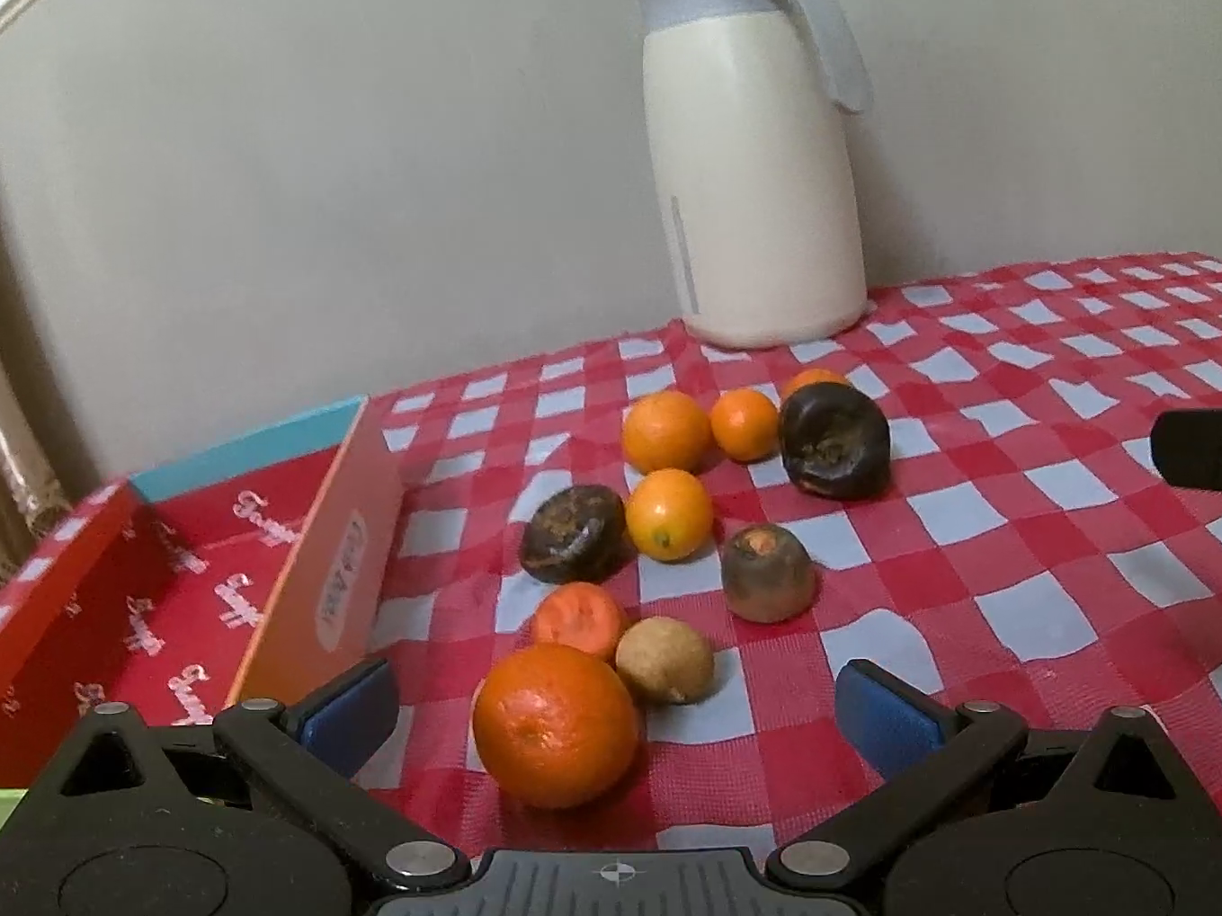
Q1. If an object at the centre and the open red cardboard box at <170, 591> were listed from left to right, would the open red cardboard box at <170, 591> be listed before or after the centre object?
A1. before

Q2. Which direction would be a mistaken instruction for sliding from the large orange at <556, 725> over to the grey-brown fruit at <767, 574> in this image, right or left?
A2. left

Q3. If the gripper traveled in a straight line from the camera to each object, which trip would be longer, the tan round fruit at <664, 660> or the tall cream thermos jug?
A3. the tall cream thermos jug

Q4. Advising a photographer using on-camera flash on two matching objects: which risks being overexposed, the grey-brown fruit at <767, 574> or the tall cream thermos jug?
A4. the grey-brown fruit

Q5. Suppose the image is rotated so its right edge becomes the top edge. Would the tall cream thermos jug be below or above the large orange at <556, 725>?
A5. above

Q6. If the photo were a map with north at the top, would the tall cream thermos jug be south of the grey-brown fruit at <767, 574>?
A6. no

